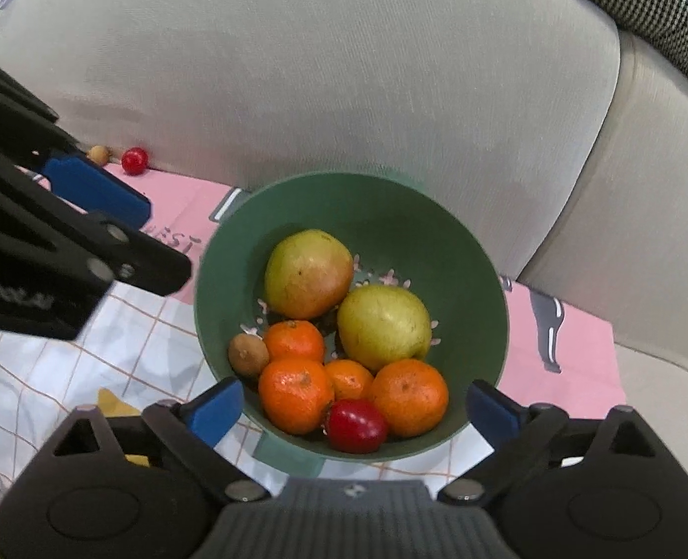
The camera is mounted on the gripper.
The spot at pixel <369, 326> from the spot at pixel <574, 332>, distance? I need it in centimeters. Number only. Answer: 23.6
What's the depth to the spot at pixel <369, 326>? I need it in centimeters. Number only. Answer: 23.2
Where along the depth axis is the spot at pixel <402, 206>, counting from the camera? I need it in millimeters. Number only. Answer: 274
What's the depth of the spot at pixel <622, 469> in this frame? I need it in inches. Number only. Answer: 1.9
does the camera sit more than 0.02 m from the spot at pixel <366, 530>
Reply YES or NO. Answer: YES
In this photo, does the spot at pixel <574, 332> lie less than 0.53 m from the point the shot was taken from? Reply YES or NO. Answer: YES
